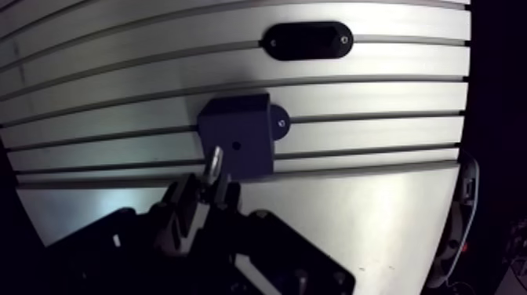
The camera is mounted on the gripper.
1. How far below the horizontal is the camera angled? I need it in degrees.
67°
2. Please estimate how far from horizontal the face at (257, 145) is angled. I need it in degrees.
1°
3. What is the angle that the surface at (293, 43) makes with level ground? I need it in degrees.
3°
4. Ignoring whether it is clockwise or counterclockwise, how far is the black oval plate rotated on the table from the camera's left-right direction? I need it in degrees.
5°
